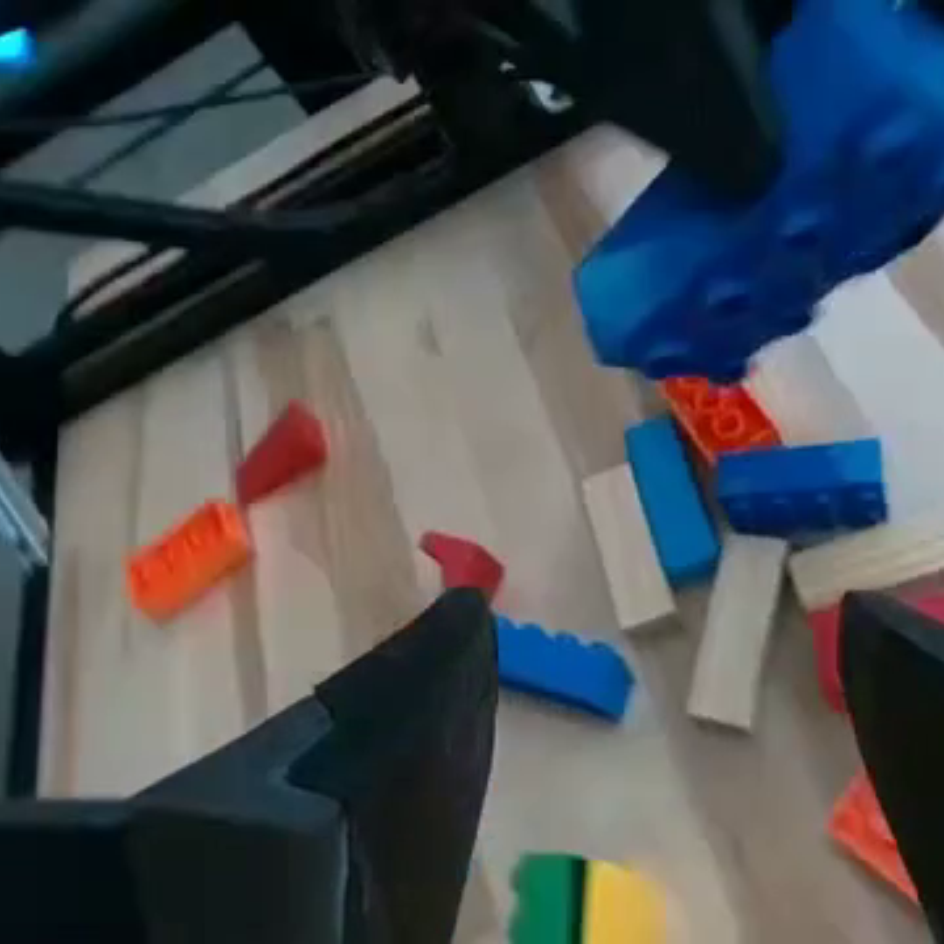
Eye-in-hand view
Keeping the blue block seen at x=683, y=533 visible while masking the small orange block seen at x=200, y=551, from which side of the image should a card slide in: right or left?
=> left
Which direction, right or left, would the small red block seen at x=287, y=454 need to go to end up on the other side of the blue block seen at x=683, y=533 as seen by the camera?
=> right
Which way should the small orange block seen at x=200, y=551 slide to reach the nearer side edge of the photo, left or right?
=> left
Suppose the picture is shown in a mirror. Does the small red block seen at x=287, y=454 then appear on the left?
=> no
